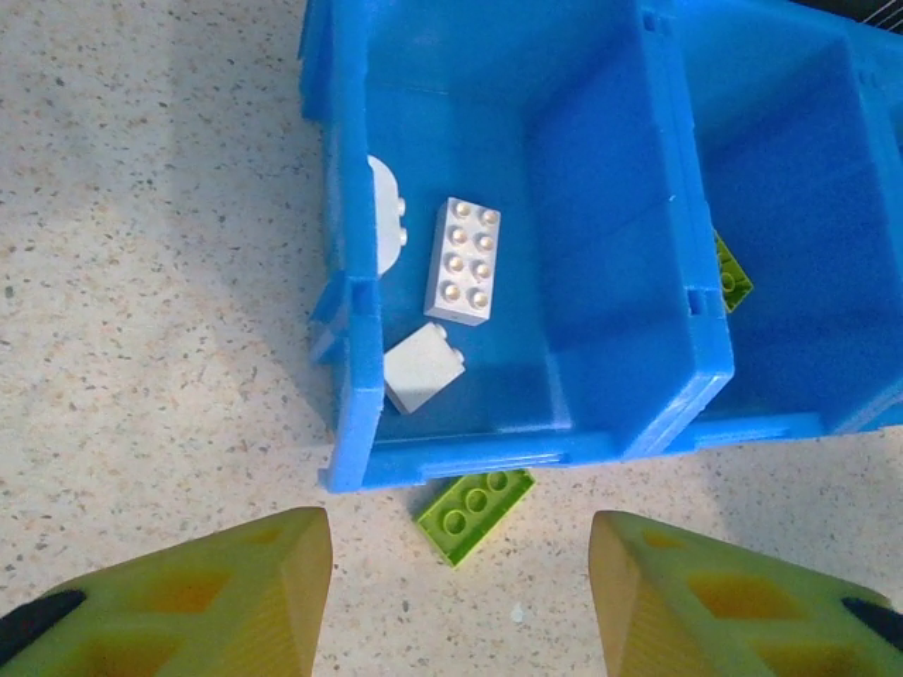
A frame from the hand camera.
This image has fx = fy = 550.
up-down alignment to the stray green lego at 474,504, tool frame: down: 5.3 in
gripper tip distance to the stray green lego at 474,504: 8.0 in
